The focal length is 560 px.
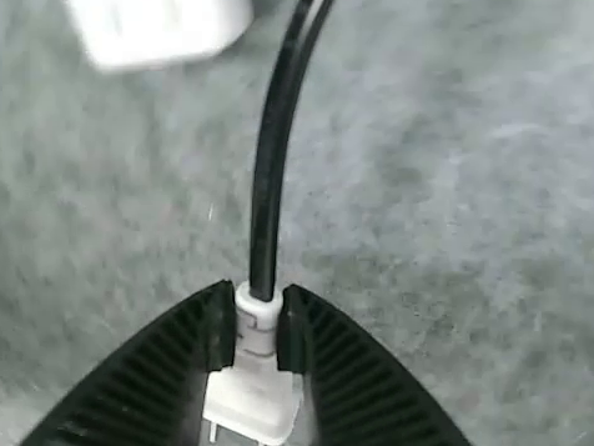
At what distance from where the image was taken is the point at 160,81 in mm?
133

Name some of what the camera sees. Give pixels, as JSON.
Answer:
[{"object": "white two-prong plug", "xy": [253, 396]}]

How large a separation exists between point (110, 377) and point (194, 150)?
0.211 feet

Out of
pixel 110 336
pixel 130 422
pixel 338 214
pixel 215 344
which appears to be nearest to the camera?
pixel 130 422

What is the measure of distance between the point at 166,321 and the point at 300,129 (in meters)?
0.054

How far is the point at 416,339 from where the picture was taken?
6.24 inches

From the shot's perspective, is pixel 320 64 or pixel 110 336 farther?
pixel 110 336

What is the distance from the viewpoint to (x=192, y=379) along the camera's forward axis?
0.100 metres

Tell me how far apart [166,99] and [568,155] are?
0.094 meters

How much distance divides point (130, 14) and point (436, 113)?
6.8 cm

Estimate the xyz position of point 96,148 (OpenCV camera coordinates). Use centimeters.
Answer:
(-5.2, -1.9, 14.5)

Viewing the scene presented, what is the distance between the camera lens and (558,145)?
12.5 cm

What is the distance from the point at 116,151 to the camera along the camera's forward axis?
14.5 cm

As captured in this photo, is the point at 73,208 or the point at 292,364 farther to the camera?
the point at 73,208

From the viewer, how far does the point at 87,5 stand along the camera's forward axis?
10.9cm

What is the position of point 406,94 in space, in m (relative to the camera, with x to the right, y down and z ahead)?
(0.024, -0.029, 0.125)

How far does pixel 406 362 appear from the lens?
163mm

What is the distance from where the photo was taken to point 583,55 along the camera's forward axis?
0.378 feet
